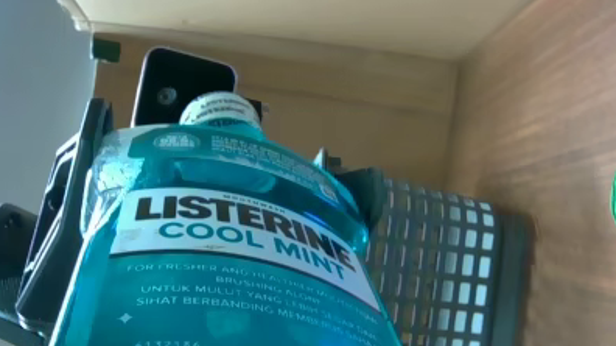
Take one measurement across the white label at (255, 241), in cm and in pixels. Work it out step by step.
Physical span ≈ 4.8 cm
Endpoints: (120, 213), (359, 263)
Span in the image = √((359 - 120)² + (263 - 213)²) = 244 px
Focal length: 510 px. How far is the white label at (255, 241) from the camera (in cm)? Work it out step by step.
Depth = focal length · physical span / span in the image = 510 · 4.8 / 244 = 10.0 cm
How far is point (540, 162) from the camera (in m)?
0.651
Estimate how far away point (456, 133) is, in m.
1.006
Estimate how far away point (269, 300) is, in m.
0.080
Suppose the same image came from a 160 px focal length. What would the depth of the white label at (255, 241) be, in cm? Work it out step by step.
Depth = focal length · physical span / span in the image = 160 · 4.8 / 244 = 3.1 cm
